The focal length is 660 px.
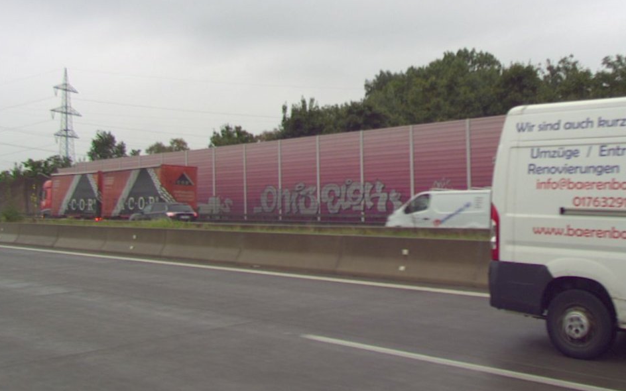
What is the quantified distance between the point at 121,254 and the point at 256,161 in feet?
94.5

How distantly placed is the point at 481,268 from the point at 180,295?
6.16 meters

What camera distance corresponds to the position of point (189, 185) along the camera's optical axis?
4064 cm

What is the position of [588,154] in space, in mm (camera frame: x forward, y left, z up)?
(6057, -2610, 377)

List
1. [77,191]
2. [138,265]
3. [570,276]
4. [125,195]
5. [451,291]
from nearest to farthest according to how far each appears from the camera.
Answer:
[570,276] < [451,291] < [138,265] < [125,195] < [77,191]

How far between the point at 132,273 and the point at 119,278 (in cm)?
104

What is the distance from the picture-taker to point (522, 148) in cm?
656

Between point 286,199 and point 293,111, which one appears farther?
point 293,111

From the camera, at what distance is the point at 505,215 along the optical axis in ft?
21.7

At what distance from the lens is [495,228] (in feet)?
22.0

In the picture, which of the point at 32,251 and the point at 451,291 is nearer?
the point at 451,291

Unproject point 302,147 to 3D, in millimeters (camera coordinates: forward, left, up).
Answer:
(45371, 691, 3201)

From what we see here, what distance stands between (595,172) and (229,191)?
46.5 meters

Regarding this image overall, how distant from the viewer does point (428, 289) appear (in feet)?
24.3

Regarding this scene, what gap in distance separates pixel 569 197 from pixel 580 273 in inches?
27.7

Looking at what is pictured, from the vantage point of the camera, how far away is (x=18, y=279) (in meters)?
14.7

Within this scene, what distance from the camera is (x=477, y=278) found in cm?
684

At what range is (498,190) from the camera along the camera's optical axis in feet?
22.0

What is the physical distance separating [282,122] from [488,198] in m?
47.3

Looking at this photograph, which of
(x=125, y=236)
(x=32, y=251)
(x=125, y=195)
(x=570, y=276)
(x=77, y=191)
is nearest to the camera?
(x=570, y=276)

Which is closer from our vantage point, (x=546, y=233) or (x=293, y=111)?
(x=546, y=233)

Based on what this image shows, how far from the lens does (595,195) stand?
5975 mm

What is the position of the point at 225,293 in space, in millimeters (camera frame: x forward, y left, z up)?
(11556, 1490, -1628)
